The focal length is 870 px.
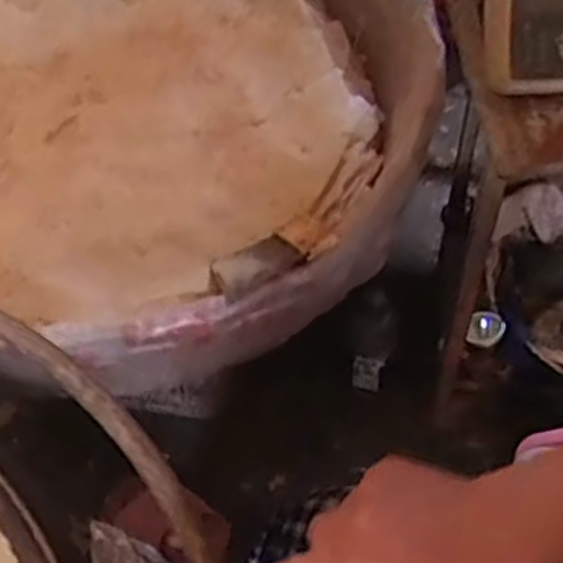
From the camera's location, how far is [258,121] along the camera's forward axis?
1.04 m

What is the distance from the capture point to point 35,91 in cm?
111.7

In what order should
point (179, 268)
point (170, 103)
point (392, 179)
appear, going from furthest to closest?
point (170, 103) → point (179, 268) → point (392, 179)

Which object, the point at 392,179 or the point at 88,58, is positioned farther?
the point at 88,58

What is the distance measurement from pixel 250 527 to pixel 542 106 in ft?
2.14

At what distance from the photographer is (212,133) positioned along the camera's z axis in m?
1.05

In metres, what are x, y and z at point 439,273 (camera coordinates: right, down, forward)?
(0.245, -0.012, 1.329)

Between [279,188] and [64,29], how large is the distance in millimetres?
392

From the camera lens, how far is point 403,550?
43.4 cm

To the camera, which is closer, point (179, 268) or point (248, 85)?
point (179, 268)

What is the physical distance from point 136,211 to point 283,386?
0.33 meters

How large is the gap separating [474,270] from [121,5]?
61.1 centimetres

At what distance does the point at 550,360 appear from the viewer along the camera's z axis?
3.386ft

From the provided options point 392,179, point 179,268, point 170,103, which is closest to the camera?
point 392,179

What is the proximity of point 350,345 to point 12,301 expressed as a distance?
16.35 inches

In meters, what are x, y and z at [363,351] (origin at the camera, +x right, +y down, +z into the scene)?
(0.107, 0.091, 1.109)

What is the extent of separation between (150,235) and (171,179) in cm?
7.9

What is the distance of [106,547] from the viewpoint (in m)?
0.70

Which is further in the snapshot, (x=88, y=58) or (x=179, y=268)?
(x=88, y=58)

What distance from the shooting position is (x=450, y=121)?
4.753ft

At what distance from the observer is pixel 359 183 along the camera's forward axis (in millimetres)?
989

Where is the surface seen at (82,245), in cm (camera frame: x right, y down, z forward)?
(-21.3, -3.6, 95.7)

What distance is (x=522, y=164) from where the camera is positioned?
0.70 m
